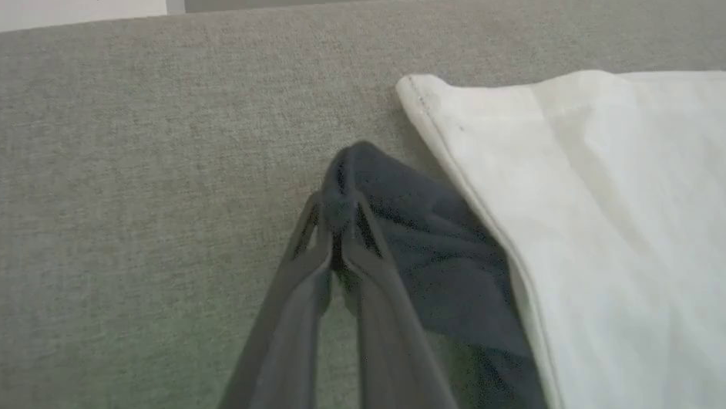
[request] Is the black sleeve at pixel (448, 258) less than 200 millimeters away from where the picture was taken? Yes or no?
[reply] yes
[request] Is pixel (79, 305) nearer the camera than pixel (642, 27), or is it the reverse?
[reply] pixel (79, 305)
[request] which of pixel (464, 231) and pixel (31, 399) does the camera see from farther away
[reply] pixel (464, 231)
[request] Estimate the distance from the camera to pixel (716, 404).
[reply] 135 millimeters
[request] Quick check: how far is the black sleeve at pixel (448, 258) from pixel (642, 27)?
[reply] 175 millimeters
